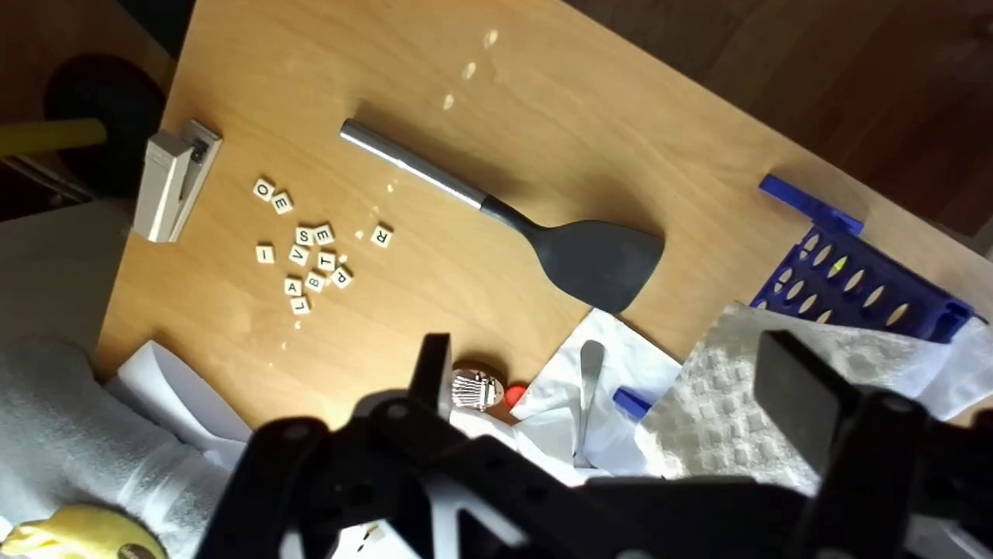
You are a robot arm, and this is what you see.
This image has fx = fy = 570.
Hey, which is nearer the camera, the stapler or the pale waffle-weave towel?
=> pale waffle-weave towel
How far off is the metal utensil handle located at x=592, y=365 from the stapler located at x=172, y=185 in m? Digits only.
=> 0.475
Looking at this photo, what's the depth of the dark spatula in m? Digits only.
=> 0.555
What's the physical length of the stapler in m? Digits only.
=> 0.137
